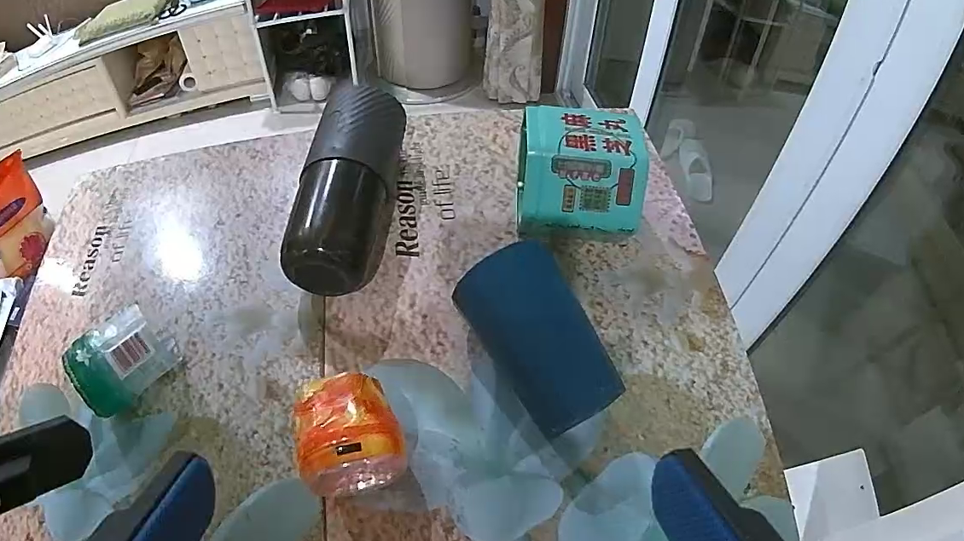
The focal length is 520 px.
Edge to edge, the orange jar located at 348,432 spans 6.2 centimetres.
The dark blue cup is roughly 6.9 centimetres across.
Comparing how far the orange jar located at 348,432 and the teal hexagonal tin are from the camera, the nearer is the orange jar.
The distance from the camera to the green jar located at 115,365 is 31.7 centimetres.
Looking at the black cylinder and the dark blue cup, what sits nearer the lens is the dark blue cup.
